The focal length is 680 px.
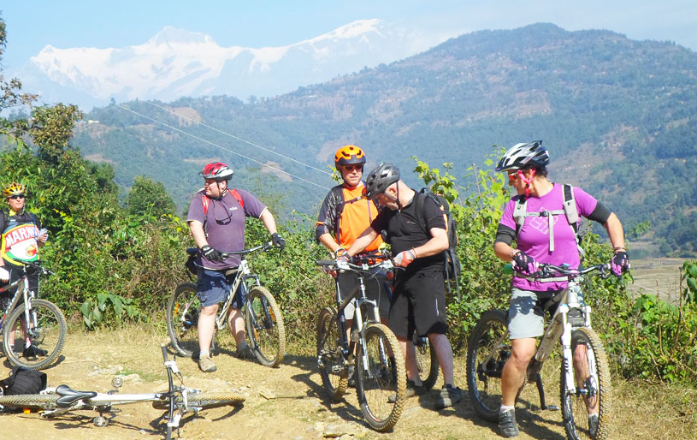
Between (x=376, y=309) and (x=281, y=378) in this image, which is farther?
(x=281, y=378)

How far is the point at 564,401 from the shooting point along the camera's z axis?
4.39 meters

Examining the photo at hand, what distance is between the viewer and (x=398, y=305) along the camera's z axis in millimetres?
5422

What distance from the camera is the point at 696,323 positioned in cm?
565

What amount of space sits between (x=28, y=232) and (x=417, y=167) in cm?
432

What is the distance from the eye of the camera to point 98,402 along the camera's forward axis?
17.3 feet

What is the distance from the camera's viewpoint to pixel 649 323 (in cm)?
589

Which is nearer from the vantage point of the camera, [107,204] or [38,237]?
[38,237]

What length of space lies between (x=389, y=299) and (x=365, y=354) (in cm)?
81

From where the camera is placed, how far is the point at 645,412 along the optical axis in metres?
5.05

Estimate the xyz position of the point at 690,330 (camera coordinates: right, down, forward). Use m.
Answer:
(2.84, 0.92, 5.67)

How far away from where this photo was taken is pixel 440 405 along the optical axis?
17.6ft

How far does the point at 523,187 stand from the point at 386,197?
1096 millimetres

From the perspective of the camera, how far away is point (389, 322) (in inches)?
213

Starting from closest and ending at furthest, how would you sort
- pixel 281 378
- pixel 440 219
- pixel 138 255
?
pixel 440 219 < pixel 281 378 < pixel 138 255

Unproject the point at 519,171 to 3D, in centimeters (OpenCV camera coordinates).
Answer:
(113, -32, 449)

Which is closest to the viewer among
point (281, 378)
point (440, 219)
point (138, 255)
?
point (440, 219)

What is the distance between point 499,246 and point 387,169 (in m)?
1.12

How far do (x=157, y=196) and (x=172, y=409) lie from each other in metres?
59.6

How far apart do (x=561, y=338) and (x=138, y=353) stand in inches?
201

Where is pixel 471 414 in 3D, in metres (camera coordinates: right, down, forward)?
(0.95, 1.50, 5.25)

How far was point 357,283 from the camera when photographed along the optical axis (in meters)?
5.60
